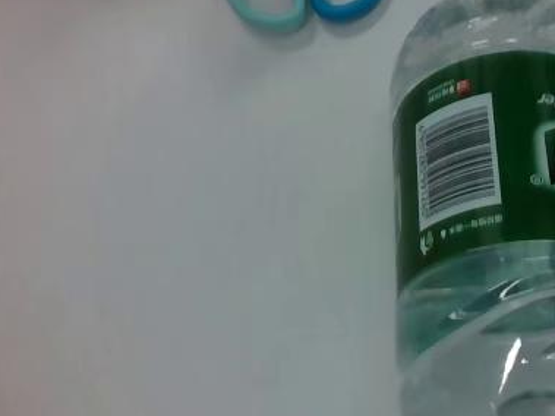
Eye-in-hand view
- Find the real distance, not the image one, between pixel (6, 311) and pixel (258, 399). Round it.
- About 9 cm.
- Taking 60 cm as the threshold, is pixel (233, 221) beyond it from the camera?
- no
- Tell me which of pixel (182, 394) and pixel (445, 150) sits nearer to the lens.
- Pixel (445, 150), I think.
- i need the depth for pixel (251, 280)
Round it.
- 29 cm, roughly.
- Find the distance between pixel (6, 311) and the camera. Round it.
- Roughly 30 cm from the viewpoint.
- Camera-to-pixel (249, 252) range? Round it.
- I'd estimate 29 cm.
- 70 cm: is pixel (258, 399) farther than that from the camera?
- no
